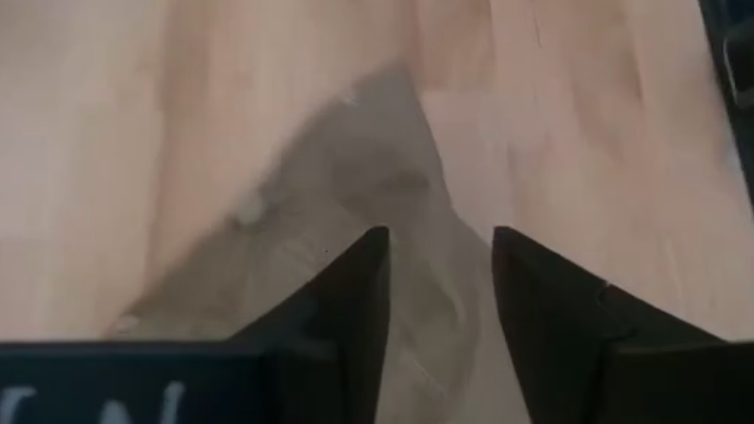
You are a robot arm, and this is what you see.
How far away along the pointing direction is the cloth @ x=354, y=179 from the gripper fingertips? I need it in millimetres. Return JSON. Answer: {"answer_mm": 141}
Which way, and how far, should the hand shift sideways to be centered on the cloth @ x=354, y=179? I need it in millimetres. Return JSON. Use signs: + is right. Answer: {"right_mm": -36}
